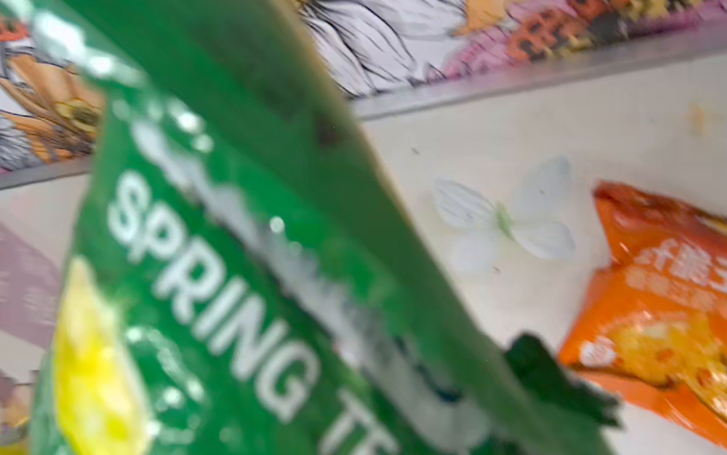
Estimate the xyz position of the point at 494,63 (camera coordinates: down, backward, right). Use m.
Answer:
(-0.135, -0.503, 0.114)

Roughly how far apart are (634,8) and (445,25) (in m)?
0.144

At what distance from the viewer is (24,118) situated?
1.946ft

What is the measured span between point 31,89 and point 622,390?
0.613 m

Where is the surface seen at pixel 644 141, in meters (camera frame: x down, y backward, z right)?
(-0.055, -0.413, 0.202)

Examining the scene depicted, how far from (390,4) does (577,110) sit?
0.170 metres

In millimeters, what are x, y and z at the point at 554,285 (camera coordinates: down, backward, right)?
(41, -382, 133)

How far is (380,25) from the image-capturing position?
46.9 cm

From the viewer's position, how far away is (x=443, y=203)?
438mm

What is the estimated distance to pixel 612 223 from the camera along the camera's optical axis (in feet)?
1.055

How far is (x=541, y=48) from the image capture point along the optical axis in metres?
0.487

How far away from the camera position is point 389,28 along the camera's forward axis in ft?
1.546

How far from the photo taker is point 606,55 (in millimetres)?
470

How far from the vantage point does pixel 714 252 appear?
0.295 metres

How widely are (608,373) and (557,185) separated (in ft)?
0.524

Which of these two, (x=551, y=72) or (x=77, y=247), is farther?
(x=551, y=72)

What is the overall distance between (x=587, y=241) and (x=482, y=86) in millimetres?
168

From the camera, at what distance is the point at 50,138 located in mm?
622

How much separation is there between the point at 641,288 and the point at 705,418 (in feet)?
0.258
